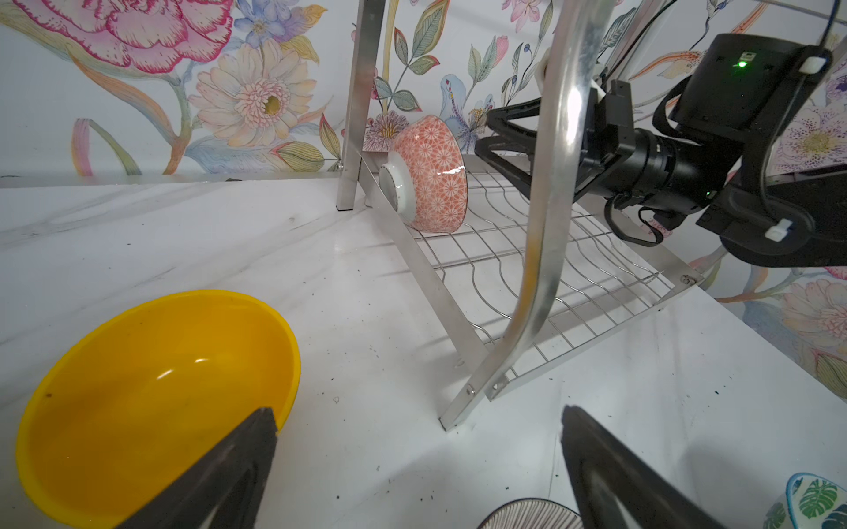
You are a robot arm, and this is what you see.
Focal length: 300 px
Lateral offset direction of the orange-yellow bowl at <151, 402> relative to the TCP: left or right?
Answer: Confirmed: left.
Looking down the gripper's axis, how far ahead of the tips is the orange-yellow bowl at <151, 402>?
Answer: Roughly 62 mm ahead of the tips.
